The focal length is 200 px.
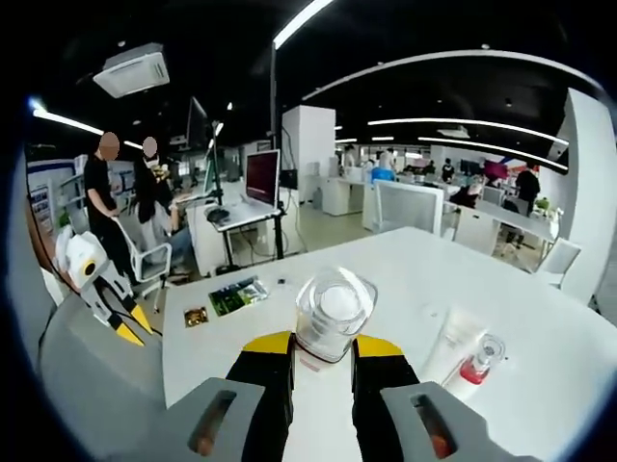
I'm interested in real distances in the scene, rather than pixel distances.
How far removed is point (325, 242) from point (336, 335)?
2.66m

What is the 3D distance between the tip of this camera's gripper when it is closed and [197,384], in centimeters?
31.7

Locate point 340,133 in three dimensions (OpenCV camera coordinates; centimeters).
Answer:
(56.3, -310.3, 523.1)

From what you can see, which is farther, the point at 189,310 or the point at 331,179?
the point at 331,179

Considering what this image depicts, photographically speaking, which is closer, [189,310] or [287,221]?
[189,310]

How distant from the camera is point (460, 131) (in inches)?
150.51

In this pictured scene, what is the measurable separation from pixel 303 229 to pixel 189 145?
226.6 centimetres

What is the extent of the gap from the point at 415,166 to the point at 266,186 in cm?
527.6

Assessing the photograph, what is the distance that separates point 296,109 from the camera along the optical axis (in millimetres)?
3924

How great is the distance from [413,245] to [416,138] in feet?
17.74

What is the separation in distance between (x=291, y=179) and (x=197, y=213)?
10.652 ft

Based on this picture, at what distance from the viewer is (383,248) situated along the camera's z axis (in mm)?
786

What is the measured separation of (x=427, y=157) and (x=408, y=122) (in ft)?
3.77

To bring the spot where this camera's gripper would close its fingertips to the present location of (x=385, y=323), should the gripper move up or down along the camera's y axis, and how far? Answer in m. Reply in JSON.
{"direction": "down", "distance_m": 0.126}

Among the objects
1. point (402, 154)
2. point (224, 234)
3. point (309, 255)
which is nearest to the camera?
point (309, 255)

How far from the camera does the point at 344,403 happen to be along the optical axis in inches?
9.44

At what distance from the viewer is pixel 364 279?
1.909ft

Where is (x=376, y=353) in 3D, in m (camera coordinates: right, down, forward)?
(0.025, 0.051, 0.080)

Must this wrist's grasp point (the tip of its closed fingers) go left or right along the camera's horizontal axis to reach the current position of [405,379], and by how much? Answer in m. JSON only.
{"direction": "right", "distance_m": 0.020}

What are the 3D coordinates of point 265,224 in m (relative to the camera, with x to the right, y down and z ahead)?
(-0.579, -0.177, 2.074)

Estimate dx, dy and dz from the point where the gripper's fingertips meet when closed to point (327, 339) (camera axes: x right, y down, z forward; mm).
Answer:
(-9, -14, -49)

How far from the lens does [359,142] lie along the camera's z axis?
5305 mm

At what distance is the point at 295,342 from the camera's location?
9.5cm

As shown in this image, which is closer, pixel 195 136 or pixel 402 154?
pixel 195 136

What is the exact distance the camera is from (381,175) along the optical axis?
2866 mm

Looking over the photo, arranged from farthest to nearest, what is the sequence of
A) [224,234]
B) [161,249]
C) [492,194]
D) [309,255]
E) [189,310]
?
[492,194] → [224,234] → [161,249] → [309,255] → [189,310]

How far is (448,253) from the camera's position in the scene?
73.7cm
